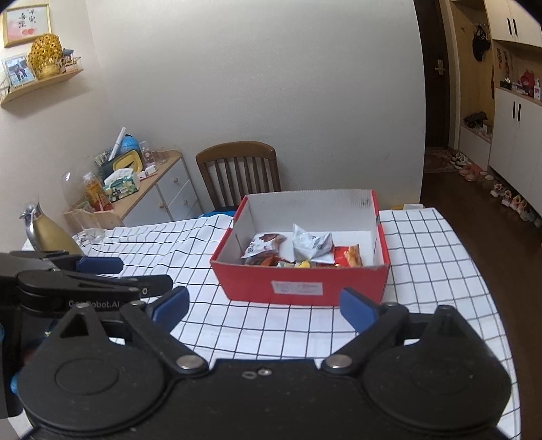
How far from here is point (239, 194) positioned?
135.5 cm

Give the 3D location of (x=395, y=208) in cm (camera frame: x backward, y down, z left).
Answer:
(-130.0, -12.9, -73.7)

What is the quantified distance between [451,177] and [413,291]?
2313 mm

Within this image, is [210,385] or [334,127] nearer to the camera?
[210,385]

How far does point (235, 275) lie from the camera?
40.3 cm

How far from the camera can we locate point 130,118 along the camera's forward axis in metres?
1.16

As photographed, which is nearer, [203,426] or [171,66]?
[203,426]

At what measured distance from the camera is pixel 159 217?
1050mm

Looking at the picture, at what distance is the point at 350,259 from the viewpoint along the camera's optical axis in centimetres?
40.7

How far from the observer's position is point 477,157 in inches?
72.73

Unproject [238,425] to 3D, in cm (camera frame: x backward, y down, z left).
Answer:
(-3.8, 3.7, 0.5)

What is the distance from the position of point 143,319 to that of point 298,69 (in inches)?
45.80

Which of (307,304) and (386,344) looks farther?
(307,304)

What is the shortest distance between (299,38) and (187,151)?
81.0 cm

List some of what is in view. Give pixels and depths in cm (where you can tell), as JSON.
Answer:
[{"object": "checked tablecloth", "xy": [433, 257], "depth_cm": 43.2}, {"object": "red box", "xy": [301, 285], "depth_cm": 38.0}, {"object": "cluttered sideboard", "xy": [149, 182], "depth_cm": 101.9}, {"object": "gold jug", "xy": [48, 230]}, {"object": "glass", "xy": [88, 220]}, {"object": "wooden chair", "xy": [238, 172], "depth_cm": 128.0}]

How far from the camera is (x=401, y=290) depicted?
39.6 centimetres

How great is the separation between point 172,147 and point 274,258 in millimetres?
1073

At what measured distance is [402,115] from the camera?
993mm
